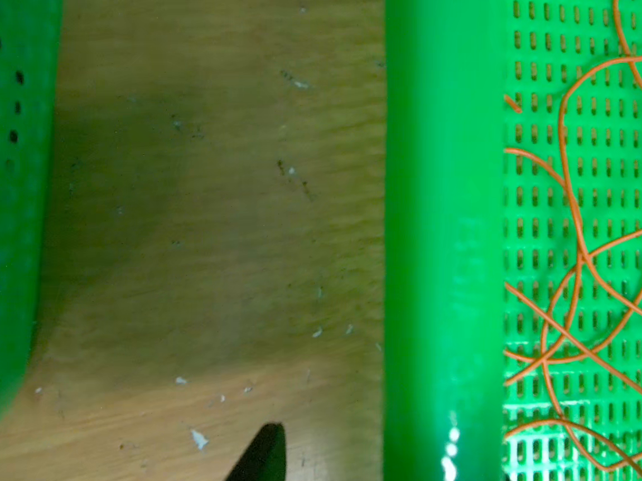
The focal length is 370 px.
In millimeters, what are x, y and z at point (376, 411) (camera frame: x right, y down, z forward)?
(22, 61, 144)

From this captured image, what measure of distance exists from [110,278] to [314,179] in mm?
78

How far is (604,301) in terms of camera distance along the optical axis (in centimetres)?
14.3

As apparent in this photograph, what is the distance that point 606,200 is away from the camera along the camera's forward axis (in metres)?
0.14

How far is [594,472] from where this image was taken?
0.15 metres

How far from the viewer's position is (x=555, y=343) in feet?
0.47

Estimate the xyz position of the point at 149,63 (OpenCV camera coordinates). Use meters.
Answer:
(-0.059, -0.058, 0.139)

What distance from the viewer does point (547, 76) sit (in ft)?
0.47

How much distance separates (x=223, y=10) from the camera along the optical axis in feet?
0.46

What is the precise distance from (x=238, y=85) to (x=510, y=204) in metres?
0.11

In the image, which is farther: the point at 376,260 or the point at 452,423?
the point at 376,260

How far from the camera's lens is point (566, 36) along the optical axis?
0.462ft

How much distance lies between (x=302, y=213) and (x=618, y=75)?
0.466 ft

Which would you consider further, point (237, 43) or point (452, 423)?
point (237, 43)

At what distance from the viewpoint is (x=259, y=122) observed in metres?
0.14

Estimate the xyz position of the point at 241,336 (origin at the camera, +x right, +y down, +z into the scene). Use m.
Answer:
(-0.028, 0.033, 0.142)

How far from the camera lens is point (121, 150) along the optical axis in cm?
13.9

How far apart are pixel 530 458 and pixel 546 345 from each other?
0.04 metres

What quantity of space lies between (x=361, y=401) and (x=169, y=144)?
0.11m

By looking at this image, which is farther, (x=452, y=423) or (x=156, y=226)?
(x=156, y=226)

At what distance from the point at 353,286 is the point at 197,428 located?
0.07m
